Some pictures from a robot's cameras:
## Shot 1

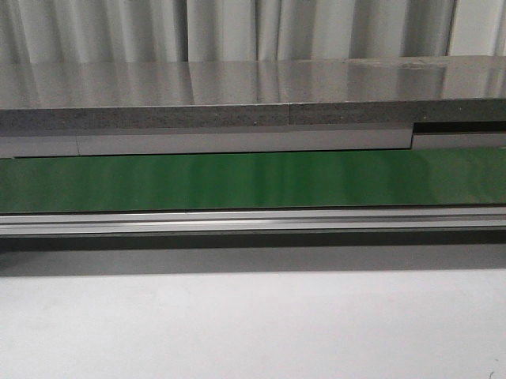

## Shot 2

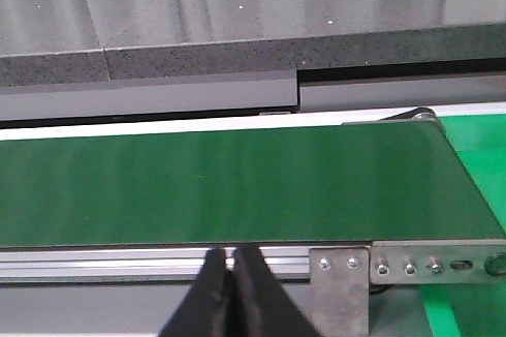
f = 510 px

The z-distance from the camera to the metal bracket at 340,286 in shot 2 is 0.300 m.
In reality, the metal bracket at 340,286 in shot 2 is 0.032 m wide.
